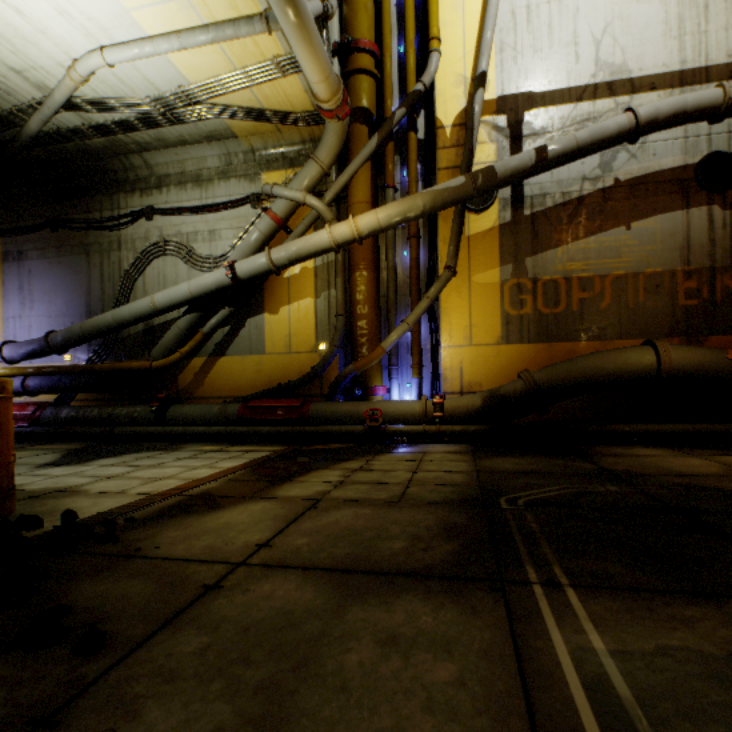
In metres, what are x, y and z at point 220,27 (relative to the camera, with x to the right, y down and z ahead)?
(-2.36, -5.49, 7.30)

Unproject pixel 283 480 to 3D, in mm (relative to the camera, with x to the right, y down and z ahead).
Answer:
(-953, 1335, 4864)

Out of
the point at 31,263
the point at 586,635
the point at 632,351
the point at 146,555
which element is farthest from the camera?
the point at 31,263

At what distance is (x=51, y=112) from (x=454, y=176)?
8.55 metres

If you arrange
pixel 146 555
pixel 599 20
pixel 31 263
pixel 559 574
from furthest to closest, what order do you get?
pixel 31 263 → pixel 599 20 → pixel 146 555 → pixel 559 574

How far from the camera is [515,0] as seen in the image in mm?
9798

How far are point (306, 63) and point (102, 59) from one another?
141 inches

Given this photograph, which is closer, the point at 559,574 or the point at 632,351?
the point at 559,574

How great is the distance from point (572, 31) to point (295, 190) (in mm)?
6817

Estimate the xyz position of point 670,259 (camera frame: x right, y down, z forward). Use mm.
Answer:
(6243, -2162, 8828)

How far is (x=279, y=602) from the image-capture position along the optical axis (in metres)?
2.02

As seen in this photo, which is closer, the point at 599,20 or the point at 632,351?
the point at 632,351

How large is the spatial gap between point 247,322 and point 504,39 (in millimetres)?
8629

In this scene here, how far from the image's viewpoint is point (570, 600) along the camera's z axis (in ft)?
6.43

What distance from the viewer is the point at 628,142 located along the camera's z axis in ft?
27.6

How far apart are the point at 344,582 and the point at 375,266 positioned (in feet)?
28.1

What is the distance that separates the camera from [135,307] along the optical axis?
10.1 m

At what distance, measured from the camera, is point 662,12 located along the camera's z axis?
30.0 ft

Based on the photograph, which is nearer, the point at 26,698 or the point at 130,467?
the point at 26,698

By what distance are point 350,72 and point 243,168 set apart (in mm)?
3347

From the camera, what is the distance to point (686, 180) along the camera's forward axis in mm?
8853

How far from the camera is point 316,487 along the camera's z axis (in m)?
4.48

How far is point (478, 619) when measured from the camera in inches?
71.7
